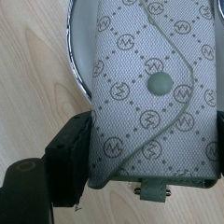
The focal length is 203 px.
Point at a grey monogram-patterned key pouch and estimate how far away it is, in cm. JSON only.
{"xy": [151, 92], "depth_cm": 8.3}
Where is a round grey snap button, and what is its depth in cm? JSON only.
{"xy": [160, 83], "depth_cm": 8.3}
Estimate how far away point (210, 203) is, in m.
0.24
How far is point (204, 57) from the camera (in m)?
0.09
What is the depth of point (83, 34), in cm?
13.6
